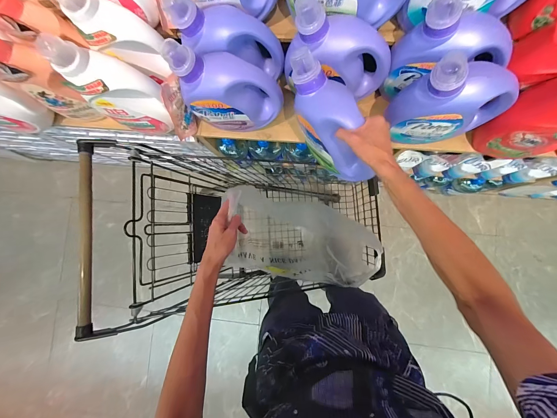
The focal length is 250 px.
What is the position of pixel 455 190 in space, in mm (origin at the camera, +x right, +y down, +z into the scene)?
(775, -81, 1118)

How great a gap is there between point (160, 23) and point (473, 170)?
40.28 inches

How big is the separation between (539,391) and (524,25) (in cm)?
69.7

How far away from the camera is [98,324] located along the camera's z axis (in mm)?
1342

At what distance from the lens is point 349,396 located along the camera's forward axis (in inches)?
12.96

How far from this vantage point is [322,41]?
0.504 metres

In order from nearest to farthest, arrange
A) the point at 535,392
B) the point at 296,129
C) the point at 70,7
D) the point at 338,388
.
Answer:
1. the point at 535,392
2. the point at 338,388
3. the point at 70,7
4. the point at 296,129

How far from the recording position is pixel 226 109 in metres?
0.587

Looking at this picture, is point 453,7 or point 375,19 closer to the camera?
point 453,7

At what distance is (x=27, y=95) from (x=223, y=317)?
1.232 m

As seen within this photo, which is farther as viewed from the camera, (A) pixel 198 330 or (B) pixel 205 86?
(B) pixel 205 86

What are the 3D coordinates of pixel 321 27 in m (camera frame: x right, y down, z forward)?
(0.081, -0.348, 0.488)

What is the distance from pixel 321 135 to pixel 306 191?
495 mm

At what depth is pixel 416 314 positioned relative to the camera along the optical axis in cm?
132.6

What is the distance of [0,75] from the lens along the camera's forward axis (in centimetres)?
57.0

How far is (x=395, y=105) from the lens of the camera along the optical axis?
573 mm

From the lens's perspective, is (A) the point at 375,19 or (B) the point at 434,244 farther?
(A) the point at 375,19

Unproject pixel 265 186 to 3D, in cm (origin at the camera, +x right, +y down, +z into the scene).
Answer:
(-5.0, -8.9, 100.9)

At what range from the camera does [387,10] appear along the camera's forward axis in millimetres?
503

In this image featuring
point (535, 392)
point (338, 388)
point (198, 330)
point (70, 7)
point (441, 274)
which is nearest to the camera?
point (535, 392)

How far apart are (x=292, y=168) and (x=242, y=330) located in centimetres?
100.1

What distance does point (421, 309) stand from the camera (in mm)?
1309

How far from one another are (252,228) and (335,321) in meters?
0.602
